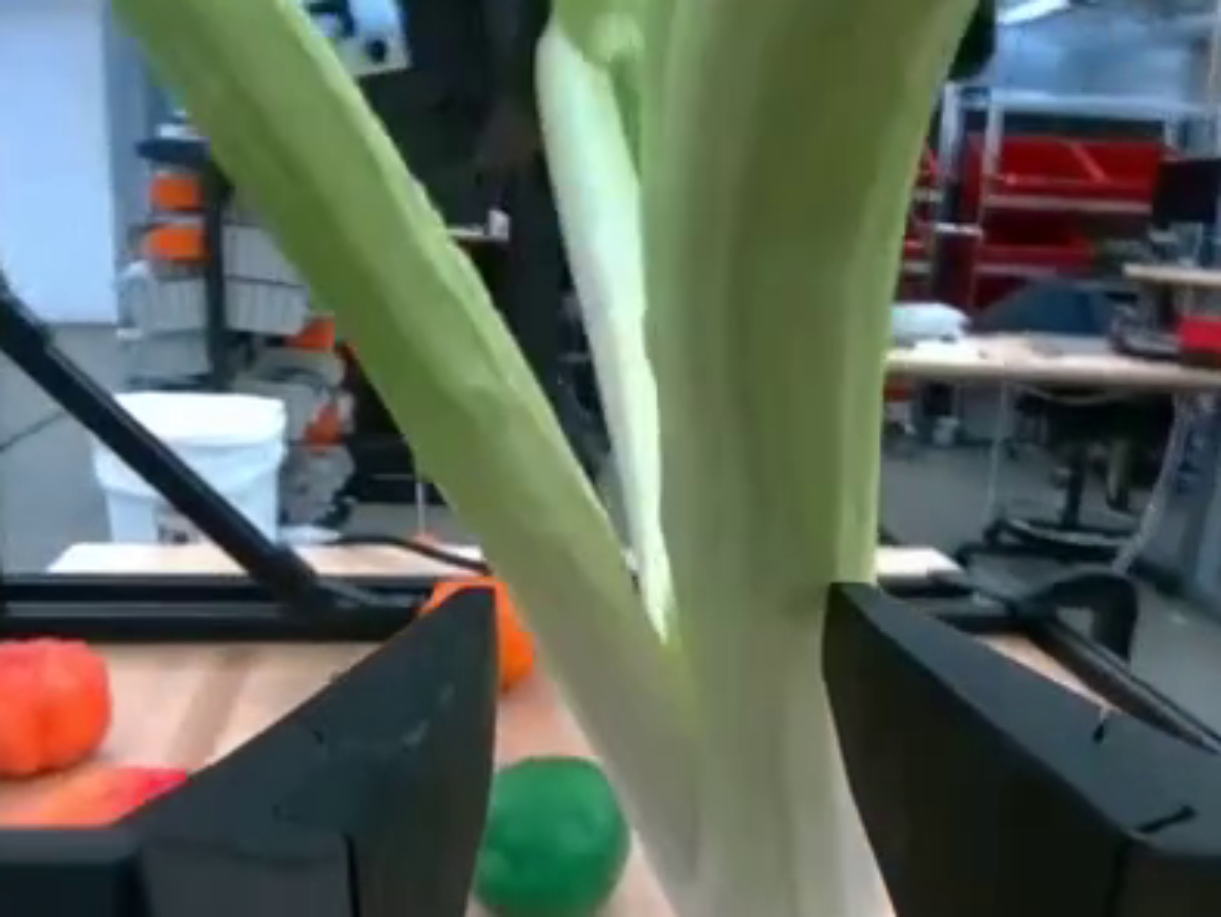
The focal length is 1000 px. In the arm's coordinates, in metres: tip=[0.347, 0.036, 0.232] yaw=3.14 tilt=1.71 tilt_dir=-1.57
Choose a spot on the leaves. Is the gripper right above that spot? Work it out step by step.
Leaves: pixel (714, 323)
Going straight down, the gripper lands at: (658, 621)
Error right in the image ≈ 0.005 m
Error up in the image ≈ 0.006 m
Image right, in the arm's axes = (cos(yaw), sin(yaw)) = (cos(3.14), sin(3.14)) = (-1.000, 0.002)
Image up, in the arm's axes = (-sin(yaw), cos(yaw)) = (-0.002, -1.000)
Move = error right × image right + error up × image up = 0.005 × (-1.000, 0.002) + 0.006 × (-0.002, -1.000) = (-0.005, -0.006) m
New position = tip + move = (0.347, 0.036) + (-0.005, -0.006) = (0.342, 0.030) m
Distance to move = √((-0.005)² + (-0.006)²) = 0.008 m
Lined up (within 0.02 m)? 0.008 < 0.02, so yes
